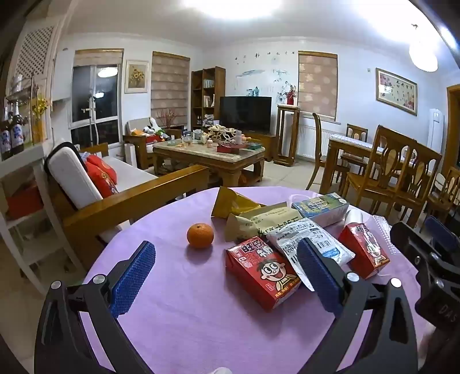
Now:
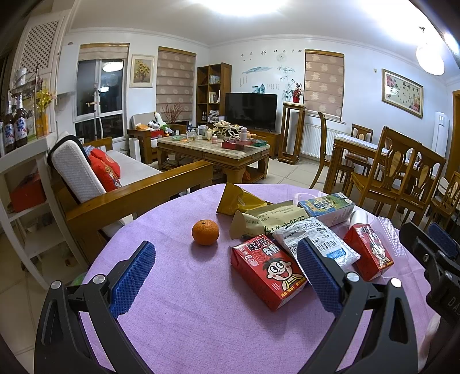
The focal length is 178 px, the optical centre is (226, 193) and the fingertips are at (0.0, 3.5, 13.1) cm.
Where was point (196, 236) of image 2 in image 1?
[191, 239]
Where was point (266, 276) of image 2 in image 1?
[260, 277]
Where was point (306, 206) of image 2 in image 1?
[299, 208]
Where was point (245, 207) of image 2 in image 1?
[239, 210]
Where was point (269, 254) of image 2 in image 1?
[263, 255]
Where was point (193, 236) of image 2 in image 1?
[188, 240]
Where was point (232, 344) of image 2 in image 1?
[226, 345]
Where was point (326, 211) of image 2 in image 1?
[320, 212]
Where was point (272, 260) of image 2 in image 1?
[266, 262]
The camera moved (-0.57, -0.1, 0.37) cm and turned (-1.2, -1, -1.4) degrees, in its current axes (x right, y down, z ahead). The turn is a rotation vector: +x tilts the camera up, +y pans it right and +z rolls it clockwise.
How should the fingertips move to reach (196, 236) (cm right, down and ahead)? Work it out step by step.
Match in image 1: (191, 239)
Lens distortion: small
Corrected for the turn = (191, 239) rotated by (1.2, 1, 1.4) degrees = (193, 234)
Parallax in x = 193 - 196 = -3 px, too small to triangulate
Depth by eye ≈ 24.0 cm
Right of the camera ≈ -4.2 cm
Down from the camera ≈ 6.0 cm
From the fingertips = (right, down, depth) - fingertips = (-4.2, 6.0, 24.0) - (0.0, 3.5, 13.1) = (-4.2, 2.5, 10.9) cm
Would closing now pinch that exact spot? no
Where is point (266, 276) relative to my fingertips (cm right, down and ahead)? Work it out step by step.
Match in image 1: (260, 277)
Lens distortion: too large to triangulate
Depth by eye ≈ 16.4 cm
Right of the camera ≈ 4.1 cm
Down from the camera ≈ 8.4 cm
From the fingertips = (right, down, depth) - fingertips = (4.1, 8.4, 16.4) - (0.0, 3.5, 13.1) = (4.1, 4.9, 3.3) cm
Would closing now pinch that exact spot? no
